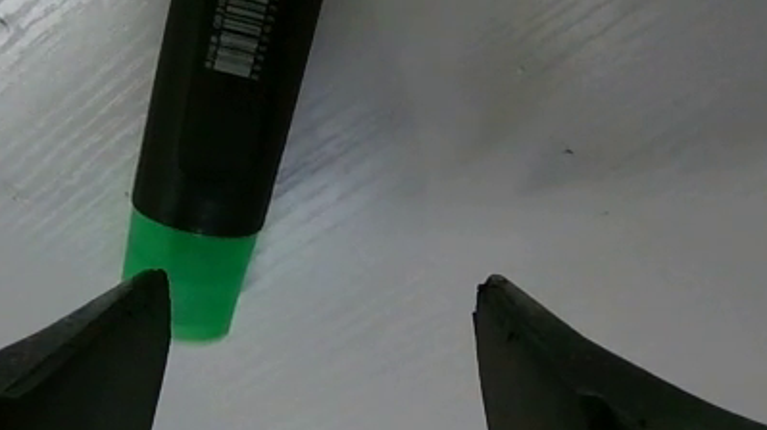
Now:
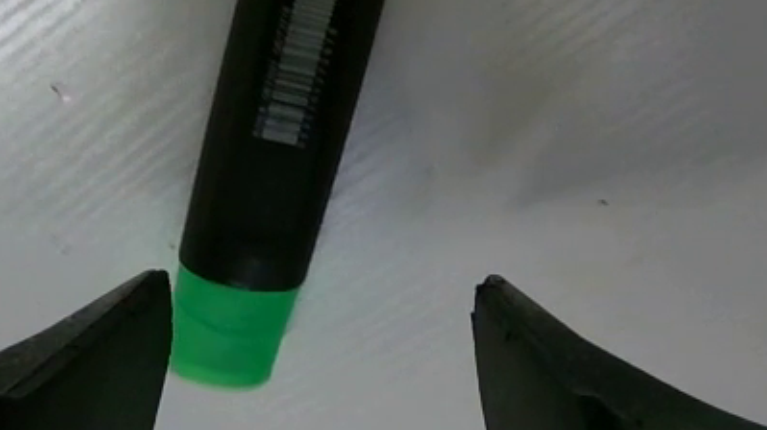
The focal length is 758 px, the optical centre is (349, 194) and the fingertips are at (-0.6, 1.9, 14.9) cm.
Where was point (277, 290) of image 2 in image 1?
[234, 236]
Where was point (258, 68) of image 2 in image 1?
out of view
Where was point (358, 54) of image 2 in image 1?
out of view
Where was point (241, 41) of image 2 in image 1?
out of view
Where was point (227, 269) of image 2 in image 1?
[181, 213]
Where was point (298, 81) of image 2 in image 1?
[251, 9]
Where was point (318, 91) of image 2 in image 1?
[271, 19]
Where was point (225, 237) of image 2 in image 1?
[179, 177]
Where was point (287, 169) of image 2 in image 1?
[241, 103]
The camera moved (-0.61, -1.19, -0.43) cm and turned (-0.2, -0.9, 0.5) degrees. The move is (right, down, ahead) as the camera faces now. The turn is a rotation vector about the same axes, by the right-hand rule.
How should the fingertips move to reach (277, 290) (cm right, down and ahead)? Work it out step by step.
In image 1: (234, 236)
Lens distortion: small
Without the rotation = (234, 236) rotated by (0.2, 0.9, -0.5) degrees = (247, 234)
Parallax in y = 234 - 290 = -56 px
Pixels from centre = 234 - 194 = 40 px
Depth = (focal length × move down - pixels from centre × move ahead) / parallax = (758 × (-1.19) - 40 × (-0.43)) / (-56) = (-902.02 - (-17.2)) / (-56) = -884.82 / (-56) = 15.8 cm
Right of the camera = (x - centre x) × depth / focal length = (277 - 349) × 15.8 / 758 = -1.5 cm
Down from the camera = (y - centre y) × depth / focal length = (290 - 194) × 15.8 / 758 = 2.0 cm
From the fingertips = (right, down, depth) - fingertips = (-1.5, 2.0, 15.8) - (-0.6, 1.9, 14.9) = (-0.9, 0.1, 0.9) cm
Between the fingers? yes
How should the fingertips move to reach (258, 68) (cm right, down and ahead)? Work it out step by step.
In image 1: out of view, so can't triangulate
Depth ≈ 13.2 cm
Right of the camera = (x - centre x) × depth / focal length = (258 - 349) × 13.2 / 758 = -1.6 cm
Down from the camera = (y - centre y) × depth / focal length = (68 - 194) × 13.2 / 758 = -2.2 cm
From the fingertips = (right, down, depth) - fingertips = (-1.6, -2.2, 13.2) - (-0.6, 1.9, 14.9) = (-1.0, -4.1, -1.7) cm
Between the fingers? no
